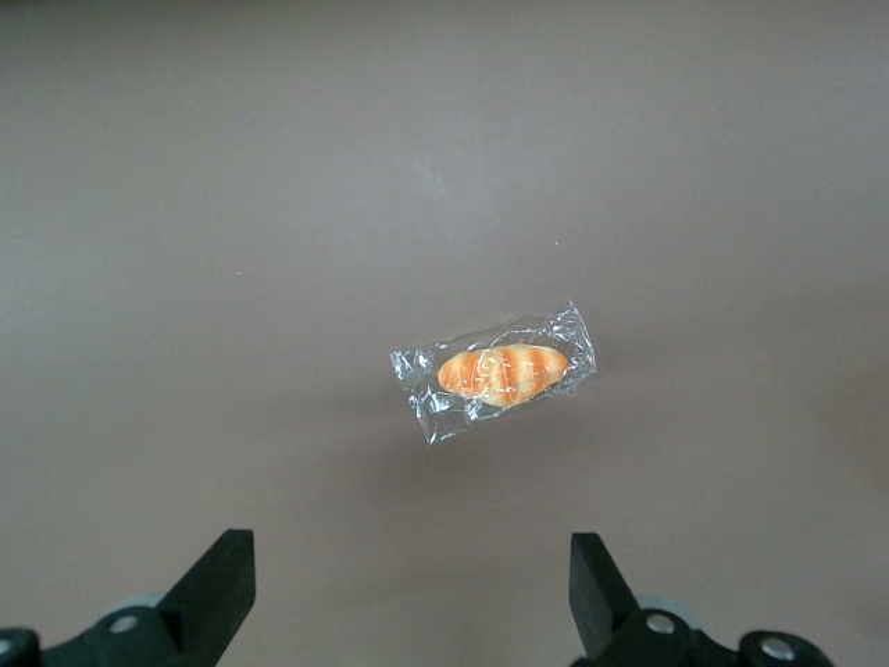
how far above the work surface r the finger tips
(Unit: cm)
41.5 cm
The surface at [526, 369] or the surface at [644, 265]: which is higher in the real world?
the surface at [526, 369]
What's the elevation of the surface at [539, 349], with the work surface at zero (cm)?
1.7 cm
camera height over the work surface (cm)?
56.7 cm
